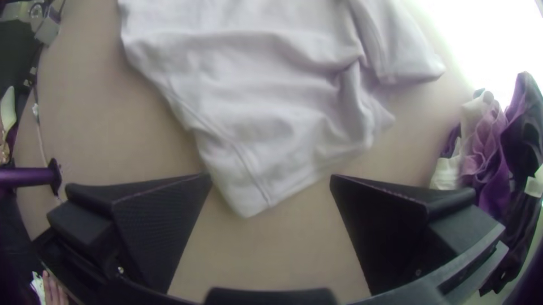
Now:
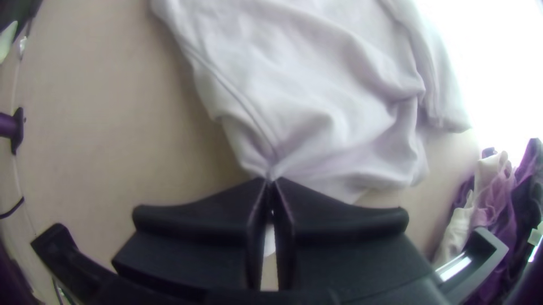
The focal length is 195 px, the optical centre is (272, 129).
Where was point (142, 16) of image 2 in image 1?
[125, 69]
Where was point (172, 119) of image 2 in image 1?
[165, 137]
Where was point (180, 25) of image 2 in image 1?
[152, 71]
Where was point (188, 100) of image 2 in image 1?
[171, 121]
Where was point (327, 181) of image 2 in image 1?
[277, 155]
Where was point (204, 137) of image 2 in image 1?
[187, 143]
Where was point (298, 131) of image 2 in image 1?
[242, 124]
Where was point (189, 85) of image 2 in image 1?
[169, 111]
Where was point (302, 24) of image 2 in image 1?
[235, 39]
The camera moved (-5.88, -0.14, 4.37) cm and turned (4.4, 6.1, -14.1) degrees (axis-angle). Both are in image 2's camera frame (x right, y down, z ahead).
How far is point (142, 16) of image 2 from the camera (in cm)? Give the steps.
In image 1: (125, 69)
Lens distortion: too large to triangulate
Depth ≈ 12.6 cm
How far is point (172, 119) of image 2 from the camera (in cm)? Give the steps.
In image 1: (165, 137)
Lens distortion: too large to triangulate
Depth ≈ 12.2 cm
